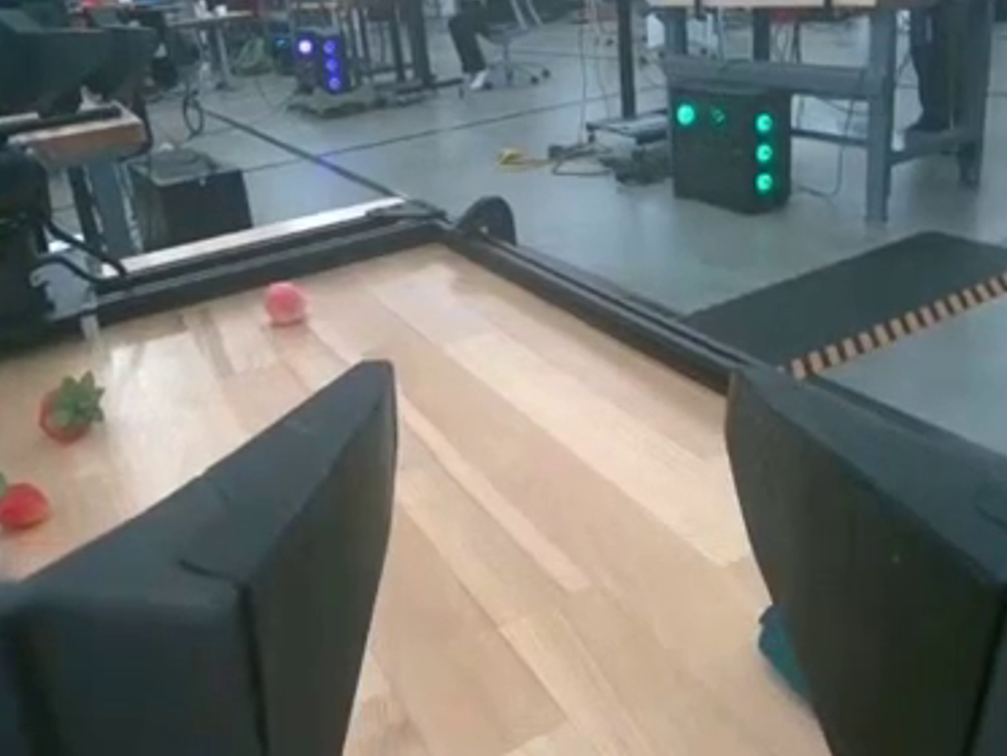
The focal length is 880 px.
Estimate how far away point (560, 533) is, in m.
0.399
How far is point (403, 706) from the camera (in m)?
0.315
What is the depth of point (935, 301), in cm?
266.3
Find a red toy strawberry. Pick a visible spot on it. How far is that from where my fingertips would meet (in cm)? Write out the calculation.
Where the fingertips would meet: pixel (579, 420), depth ≈ 10.9 cm
Red toy strawberry: pixel (74, 400), depth ≈ 53.0 cm
Forward = object depth - fingertip depth = 53.0 - 10.9 = 42.1 cm
Right of the fingertips ≈ -26.4 cm
Down from the fingertips ≈ 6.1 cm
Total distance = √(forward² + right² + down²) = √(42.1² + (-26.4)² + 6.1²) = 50.1 cm
